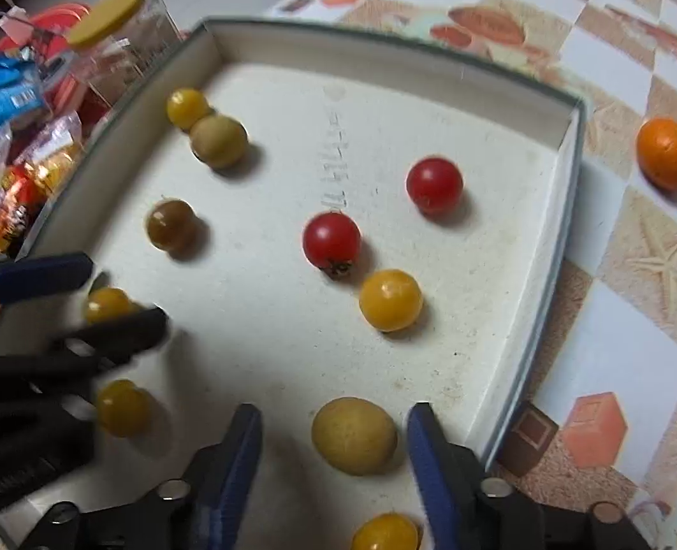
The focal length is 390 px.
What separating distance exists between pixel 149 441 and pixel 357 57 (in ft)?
0.667

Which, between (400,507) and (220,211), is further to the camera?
(220,211)

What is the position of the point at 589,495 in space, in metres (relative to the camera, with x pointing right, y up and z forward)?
(0.099, -0.083, 0.112)

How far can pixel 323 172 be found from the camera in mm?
171

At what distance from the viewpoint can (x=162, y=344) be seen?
15.1 cm

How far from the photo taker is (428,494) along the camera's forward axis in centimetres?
8.5

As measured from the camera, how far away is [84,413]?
0.078 m

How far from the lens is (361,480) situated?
0.125 metres

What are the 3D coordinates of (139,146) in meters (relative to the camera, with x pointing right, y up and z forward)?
(-0.109, 0.074, 0.190)

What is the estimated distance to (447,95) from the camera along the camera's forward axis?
17.5 cm

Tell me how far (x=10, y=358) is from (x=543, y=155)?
22.2 centimetres

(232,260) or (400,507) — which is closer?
(400,507)

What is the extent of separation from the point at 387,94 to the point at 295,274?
107 mm

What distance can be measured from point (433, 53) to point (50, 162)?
457 millimetres

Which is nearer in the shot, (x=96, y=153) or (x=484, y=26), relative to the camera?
(x=96, y=153)

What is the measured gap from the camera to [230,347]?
0.147m

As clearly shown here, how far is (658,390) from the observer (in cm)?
12.1

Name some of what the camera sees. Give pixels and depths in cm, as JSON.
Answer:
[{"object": "checkered table", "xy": [661, 327], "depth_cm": 13.0}, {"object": "shallow white tray", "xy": [547, 275], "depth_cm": 11.5}, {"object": "tan longan", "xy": [218, 140], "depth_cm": 16.0}, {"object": "yellow tomato", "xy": [187, 108], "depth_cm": 18.2}, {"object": "dark olive tomato", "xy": [169, 223], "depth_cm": 15.1}]
